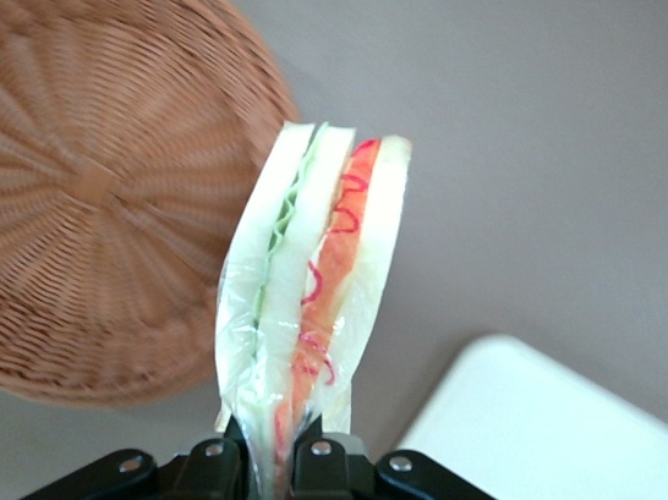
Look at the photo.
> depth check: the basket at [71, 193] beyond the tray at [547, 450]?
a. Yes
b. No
b
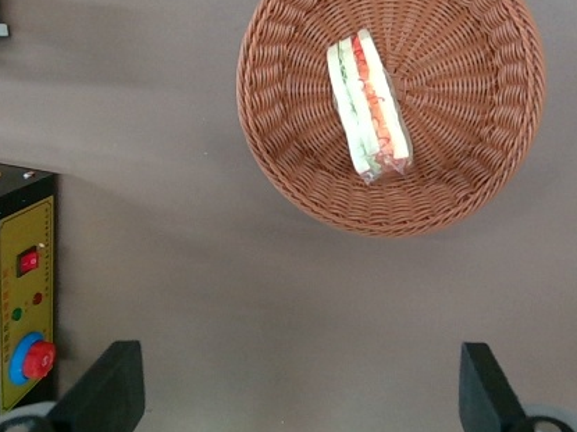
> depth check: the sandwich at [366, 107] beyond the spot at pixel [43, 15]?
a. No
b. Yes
a
